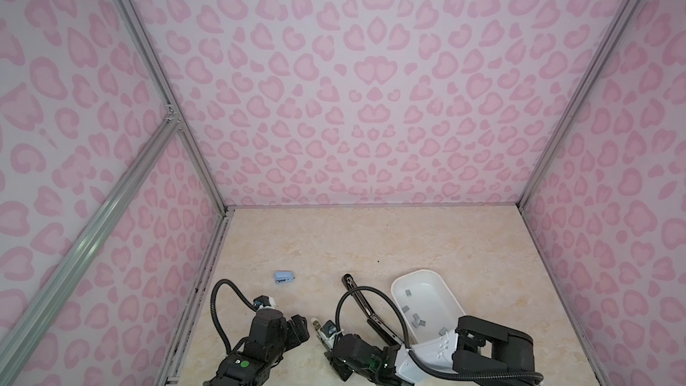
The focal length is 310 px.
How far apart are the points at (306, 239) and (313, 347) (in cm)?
39.5
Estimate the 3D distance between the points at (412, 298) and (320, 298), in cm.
29.2
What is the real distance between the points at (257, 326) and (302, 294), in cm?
35.8
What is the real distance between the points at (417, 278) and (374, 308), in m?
0.158
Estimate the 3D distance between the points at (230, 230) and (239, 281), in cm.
23.7
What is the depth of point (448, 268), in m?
1.057
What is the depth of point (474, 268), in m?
1.057
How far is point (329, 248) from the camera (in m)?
1.108
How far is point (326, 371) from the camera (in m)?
0.843
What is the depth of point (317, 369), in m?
0.848
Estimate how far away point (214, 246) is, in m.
1.160
